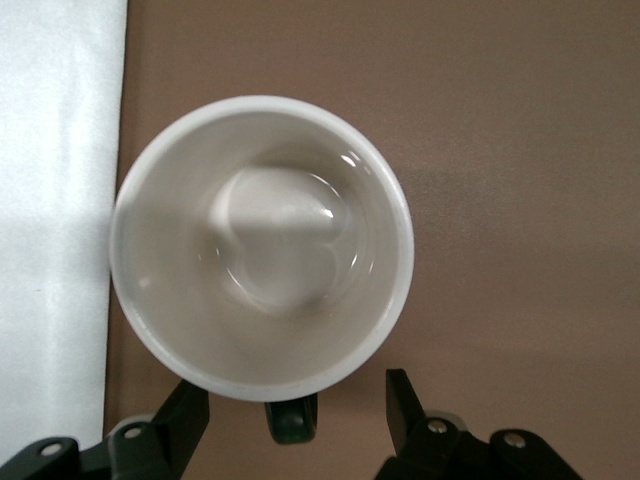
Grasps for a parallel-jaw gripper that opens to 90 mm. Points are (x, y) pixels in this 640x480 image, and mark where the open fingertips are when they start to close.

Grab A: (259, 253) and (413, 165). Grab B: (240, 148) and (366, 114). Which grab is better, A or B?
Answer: A

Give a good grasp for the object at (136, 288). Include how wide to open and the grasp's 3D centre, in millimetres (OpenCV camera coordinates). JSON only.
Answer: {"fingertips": [[258, 267], [355, 116]], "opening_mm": 69, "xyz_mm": [-6, -19, 150]}

